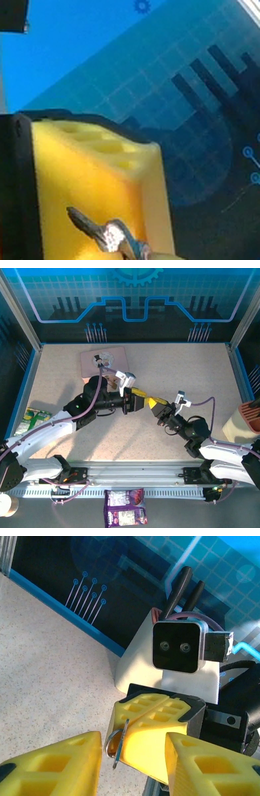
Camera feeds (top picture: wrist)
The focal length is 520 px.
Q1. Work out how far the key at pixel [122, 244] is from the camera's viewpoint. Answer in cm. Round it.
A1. The key at pixel [122, 244] sits about 9 centimeters away.

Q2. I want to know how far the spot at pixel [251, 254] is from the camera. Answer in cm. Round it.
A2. 84 centimeters, roughly.

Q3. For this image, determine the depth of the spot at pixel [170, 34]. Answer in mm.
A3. 864 millimeters from the camera.

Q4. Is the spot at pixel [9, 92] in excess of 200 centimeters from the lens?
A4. nope

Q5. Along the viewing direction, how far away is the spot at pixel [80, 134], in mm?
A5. About 150 millimeters from the camera.

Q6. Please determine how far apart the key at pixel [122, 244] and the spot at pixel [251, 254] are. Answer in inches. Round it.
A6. Approximately 31 inches.

